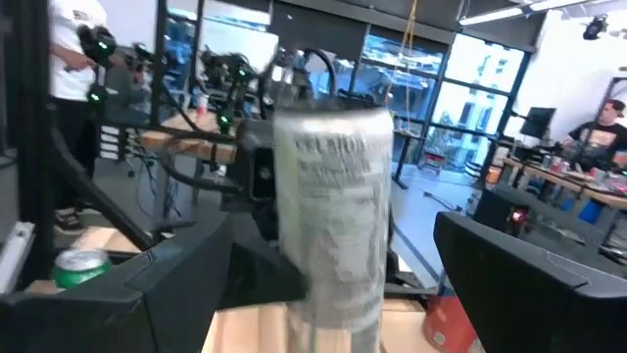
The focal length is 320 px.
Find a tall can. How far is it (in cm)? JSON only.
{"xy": [331, 140], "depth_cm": 13.4}
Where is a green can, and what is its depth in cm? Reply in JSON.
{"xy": [81, 265], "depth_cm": 41.5}
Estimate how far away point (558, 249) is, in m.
3.030
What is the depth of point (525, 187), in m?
3.591
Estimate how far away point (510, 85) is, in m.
4.600
